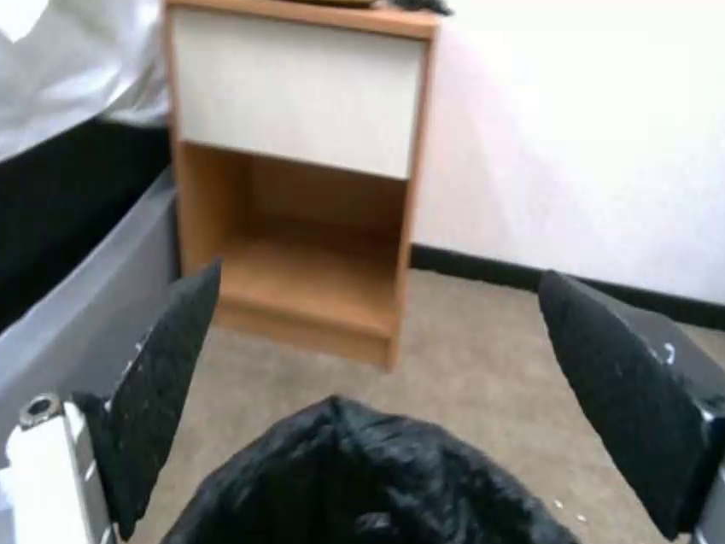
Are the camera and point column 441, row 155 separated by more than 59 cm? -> Yes
